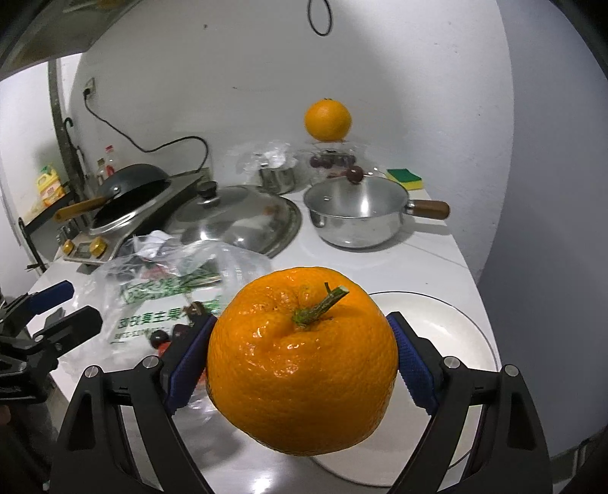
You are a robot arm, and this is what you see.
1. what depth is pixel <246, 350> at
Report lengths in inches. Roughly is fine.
The distance from the camera to pixel <246, 350> is 3 inches.
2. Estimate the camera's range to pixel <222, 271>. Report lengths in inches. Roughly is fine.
The estimated depth of pixel <222, 271> from the camera is 10 inches.
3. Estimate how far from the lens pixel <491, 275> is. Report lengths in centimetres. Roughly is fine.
Looking through the camera, pixel <491, 275> is about 40 centimetres away.
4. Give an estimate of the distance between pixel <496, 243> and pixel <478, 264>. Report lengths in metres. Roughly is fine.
The estimated distance from pixel <478, 264> to pixel <496, 243> is 0.35 metres.
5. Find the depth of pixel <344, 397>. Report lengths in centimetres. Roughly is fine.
In this image, the depth of pixel <344, 397> is roughly 7 centimetres.
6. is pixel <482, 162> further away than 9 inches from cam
yes
